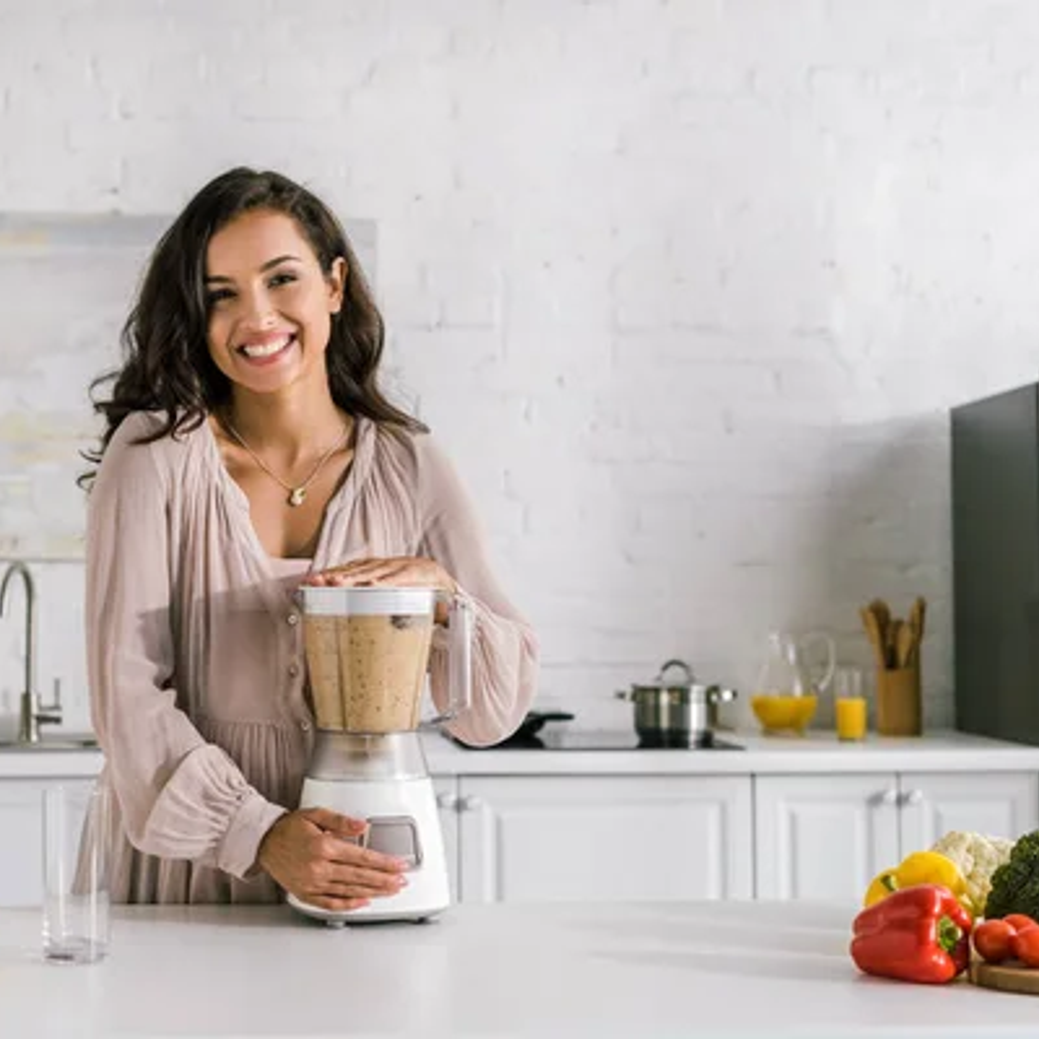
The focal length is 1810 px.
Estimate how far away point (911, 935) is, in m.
1.830
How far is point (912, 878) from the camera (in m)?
2.006
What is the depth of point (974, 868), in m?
2.066
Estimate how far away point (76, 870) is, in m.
1.828
